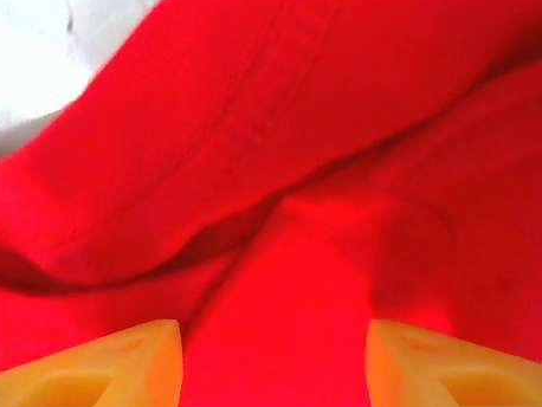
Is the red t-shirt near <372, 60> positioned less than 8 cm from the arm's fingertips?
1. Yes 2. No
1. Yes
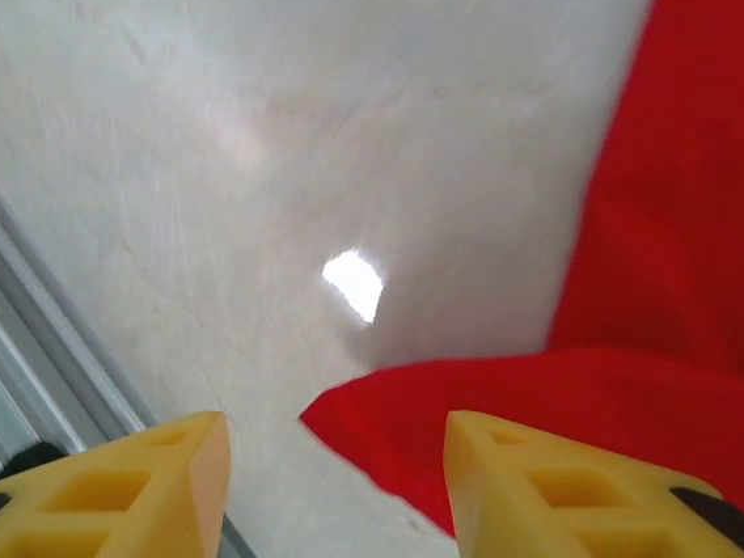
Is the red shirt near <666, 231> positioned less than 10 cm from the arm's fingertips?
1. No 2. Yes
2. Yes
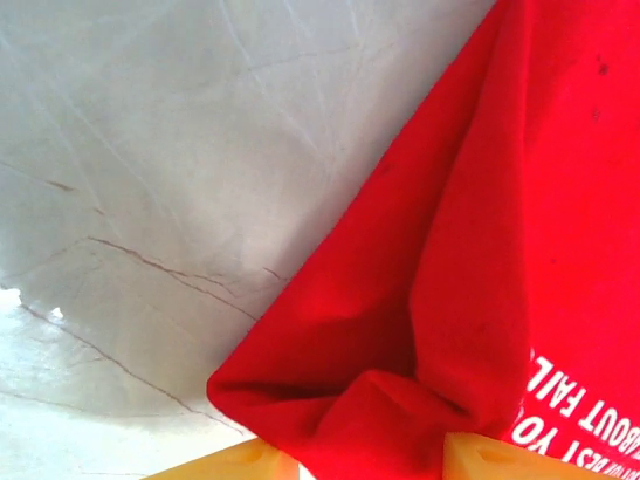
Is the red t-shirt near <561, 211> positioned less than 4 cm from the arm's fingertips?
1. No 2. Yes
1. No
